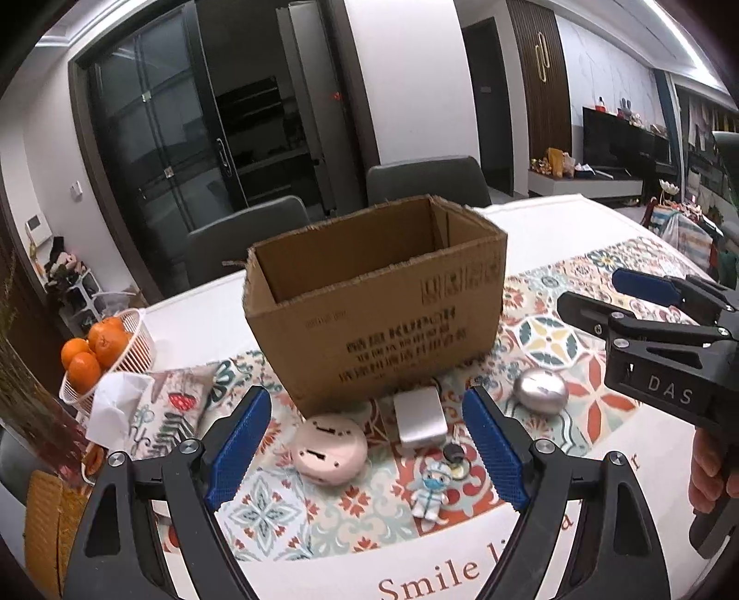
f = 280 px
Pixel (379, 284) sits 204 mm from the camera.
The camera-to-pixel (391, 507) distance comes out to 201 mm.
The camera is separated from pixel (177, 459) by 64 mm.
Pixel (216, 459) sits 69 mm from the camera.
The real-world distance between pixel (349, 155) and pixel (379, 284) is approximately 1472 mm.
